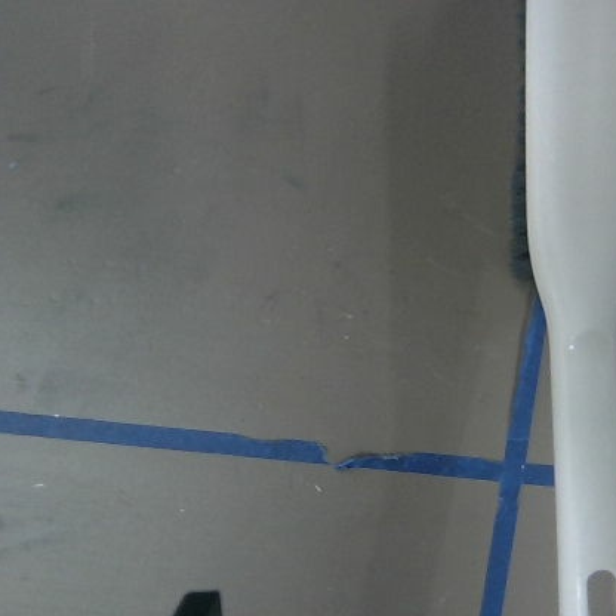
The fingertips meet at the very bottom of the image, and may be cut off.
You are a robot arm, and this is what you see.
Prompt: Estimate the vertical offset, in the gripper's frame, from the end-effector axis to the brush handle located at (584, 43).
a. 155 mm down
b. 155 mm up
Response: b.

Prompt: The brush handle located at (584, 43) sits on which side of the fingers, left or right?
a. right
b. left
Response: a.

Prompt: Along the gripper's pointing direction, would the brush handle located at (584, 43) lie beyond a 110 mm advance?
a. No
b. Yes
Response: a.

